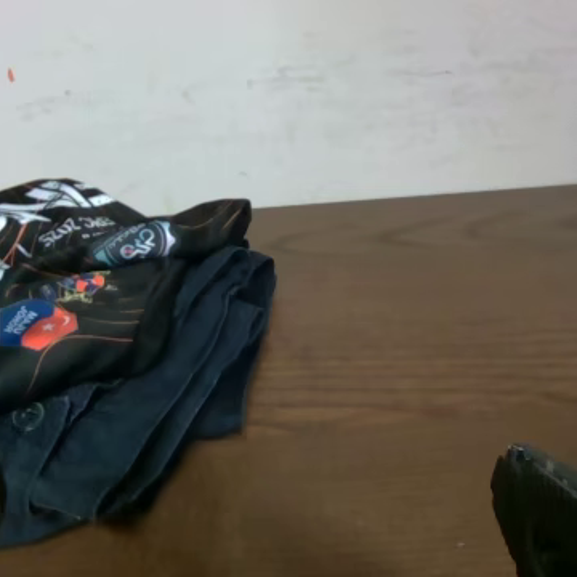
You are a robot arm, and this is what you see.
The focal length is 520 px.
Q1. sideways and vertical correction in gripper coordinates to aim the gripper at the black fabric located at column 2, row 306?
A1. 12.8 cm left and 5.4 cm down

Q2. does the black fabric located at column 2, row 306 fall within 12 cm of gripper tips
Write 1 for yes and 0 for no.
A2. 0

